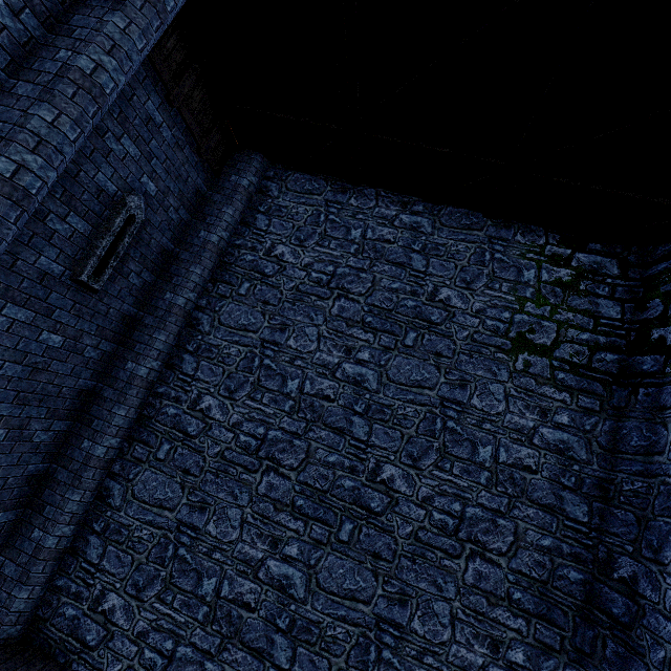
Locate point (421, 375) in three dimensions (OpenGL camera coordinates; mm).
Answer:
(1571, -733, -6094)

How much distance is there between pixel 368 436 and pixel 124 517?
14.6 feet

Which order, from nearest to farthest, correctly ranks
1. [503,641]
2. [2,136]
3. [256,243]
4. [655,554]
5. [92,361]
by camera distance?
[2,136], [655,554], [503,641], [92,361], [256,243]

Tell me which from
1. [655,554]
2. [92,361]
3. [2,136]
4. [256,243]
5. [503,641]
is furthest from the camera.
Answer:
[256,243]

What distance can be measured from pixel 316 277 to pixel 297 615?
18.9 feet

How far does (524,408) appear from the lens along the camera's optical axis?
5773 mm

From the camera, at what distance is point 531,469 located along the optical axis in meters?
5.48

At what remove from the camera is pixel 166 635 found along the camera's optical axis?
5.21 meters

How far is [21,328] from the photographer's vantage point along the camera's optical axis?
4688 mm

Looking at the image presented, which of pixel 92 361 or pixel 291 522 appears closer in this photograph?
pixel 291 522

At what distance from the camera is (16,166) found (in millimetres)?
3447

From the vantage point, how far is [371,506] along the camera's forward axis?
5.52 meters

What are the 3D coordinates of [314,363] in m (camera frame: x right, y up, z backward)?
(-0.41, -0.53, -6.34)

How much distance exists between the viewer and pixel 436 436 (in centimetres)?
576

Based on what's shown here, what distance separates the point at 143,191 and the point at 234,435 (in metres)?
4.58

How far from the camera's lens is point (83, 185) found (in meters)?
4.86

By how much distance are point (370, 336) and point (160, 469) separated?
4492mm

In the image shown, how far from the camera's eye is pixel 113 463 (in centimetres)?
609

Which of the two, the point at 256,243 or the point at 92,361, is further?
the point at 256,243

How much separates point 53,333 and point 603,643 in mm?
8903

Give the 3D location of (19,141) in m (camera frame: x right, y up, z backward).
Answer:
(-3.26, 2.01, -3.46)

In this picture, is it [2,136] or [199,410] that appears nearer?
[2,136]

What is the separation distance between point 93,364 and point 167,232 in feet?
9.26
